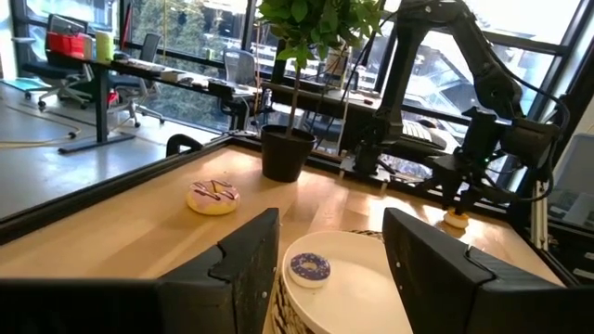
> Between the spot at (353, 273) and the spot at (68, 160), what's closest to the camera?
the spot at (353, 273)
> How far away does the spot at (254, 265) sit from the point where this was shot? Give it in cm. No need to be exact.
7 cm
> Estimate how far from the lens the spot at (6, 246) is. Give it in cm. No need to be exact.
29 cm
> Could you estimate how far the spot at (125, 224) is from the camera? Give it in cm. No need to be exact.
37 cm
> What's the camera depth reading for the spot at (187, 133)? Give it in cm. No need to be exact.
318 cm
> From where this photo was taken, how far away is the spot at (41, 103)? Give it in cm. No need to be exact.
300 cm
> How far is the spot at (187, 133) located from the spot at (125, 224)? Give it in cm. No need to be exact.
301 cm
